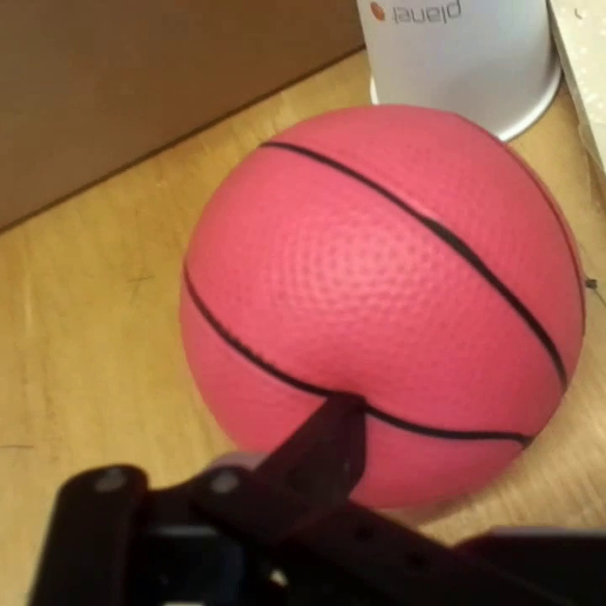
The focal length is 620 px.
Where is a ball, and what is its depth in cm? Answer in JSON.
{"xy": [385, 279], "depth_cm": 14.0}
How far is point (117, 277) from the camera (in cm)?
30.0
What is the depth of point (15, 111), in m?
0.276
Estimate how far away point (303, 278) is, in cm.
14.2
